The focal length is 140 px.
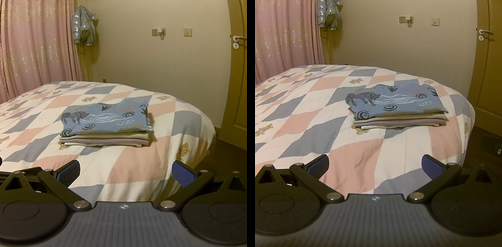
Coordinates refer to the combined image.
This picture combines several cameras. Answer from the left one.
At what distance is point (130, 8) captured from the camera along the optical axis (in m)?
1.330

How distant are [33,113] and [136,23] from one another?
1.515m

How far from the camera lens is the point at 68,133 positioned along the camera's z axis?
1.260ft

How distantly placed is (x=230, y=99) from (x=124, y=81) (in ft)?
4.422

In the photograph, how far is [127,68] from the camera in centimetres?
177.5

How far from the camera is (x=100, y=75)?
6.871ft

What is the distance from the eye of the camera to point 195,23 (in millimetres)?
1031

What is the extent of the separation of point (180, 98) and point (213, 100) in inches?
15.27

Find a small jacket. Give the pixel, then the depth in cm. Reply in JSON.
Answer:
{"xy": [84, 25], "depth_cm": 153.9}

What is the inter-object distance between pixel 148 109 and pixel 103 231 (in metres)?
0.534

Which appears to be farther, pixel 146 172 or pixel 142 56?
pixel 142 56

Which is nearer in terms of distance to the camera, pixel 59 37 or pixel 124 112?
pixel 124 112

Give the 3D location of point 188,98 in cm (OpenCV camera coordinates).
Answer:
(72.9, -28.4, 146.5)

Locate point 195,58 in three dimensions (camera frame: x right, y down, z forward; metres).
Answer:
(0.734, -0.672, 1.216)

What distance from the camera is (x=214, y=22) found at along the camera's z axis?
91.0 centimetres

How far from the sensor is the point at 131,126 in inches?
14.33

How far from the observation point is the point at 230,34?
866 mm

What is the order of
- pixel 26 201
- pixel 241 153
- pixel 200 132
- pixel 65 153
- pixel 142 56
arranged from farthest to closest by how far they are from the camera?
pixel 142 56 > pixel 241 153 > pixel 200 132 > pixel 65 153 > pixel 26 201
